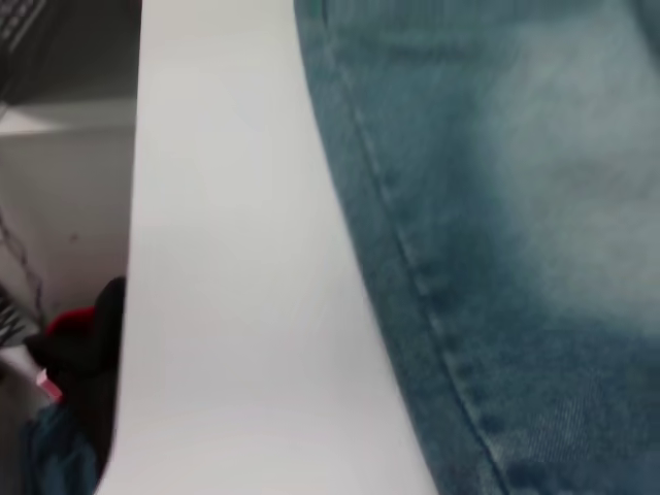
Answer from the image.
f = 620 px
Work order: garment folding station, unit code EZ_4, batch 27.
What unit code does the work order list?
Unit code EZ_4
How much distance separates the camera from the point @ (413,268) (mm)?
264 mm.
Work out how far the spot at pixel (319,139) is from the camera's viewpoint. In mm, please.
311 mm.
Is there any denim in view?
Yes, there is denim in view.
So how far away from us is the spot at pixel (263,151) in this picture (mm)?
312 mm.
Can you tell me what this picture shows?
It is a close view of blue denim with a stitched seam lying on a white surface, with some dark and red items off to the left.
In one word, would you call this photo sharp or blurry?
Blurry
